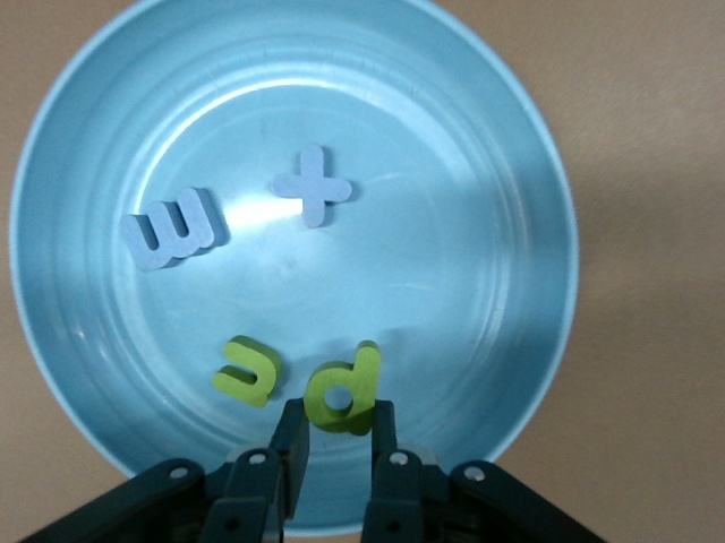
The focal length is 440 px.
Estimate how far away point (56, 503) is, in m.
0.205
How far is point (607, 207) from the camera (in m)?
0.166
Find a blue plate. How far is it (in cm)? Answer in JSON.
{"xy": [444, 265], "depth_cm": 16.8}
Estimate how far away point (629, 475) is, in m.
0.181
